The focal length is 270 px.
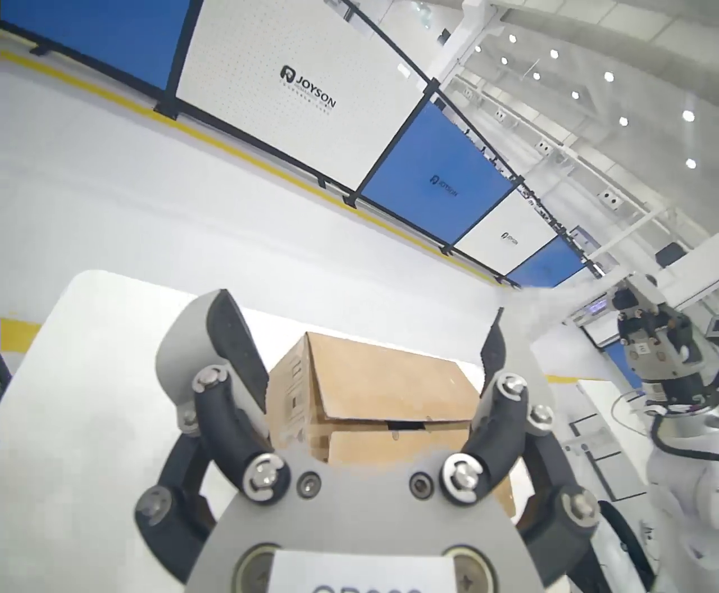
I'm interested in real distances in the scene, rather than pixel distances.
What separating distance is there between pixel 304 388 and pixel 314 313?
1.129 meters

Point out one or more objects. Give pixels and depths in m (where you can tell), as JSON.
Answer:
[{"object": "box", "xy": [388, 386], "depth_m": 0.335}, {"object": "clear strip", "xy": [538, 305]}, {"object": "counter", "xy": [101, 348], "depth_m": 0.321}]

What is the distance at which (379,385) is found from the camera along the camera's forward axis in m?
0.328

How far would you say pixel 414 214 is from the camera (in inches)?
108.85

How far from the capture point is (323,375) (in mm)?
287

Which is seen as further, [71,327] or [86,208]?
[86,208]

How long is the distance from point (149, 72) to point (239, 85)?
527 millimetres

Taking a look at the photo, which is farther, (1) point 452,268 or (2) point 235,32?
(1) point 452,268

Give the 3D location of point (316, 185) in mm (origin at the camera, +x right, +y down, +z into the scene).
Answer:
(-433, -984, 2338)

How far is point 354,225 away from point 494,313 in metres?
1.911

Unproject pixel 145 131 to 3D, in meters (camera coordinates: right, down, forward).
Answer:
(-1.284, -0.959, 1.466)

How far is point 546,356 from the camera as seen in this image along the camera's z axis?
123.41 inches

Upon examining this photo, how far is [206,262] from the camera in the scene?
1.196 meters

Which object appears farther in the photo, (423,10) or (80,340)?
(423,10)

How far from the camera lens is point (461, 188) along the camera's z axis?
103.61 inches

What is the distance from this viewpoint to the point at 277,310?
127.0cm

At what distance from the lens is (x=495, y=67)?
18.724 ft

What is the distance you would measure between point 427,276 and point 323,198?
117.8 cm
